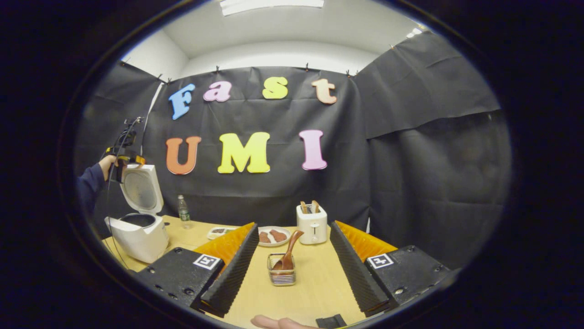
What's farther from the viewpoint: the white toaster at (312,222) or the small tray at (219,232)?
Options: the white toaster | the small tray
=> the small tray
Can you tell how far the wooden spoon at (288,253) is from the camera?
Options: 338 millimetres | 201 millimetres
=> 338 millimetres
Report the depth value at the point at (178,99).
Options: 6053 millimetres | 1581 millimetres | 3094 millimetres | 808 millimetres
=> 808 millimetres
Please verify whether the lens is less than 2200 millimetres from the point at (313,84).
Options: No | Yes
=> Yes
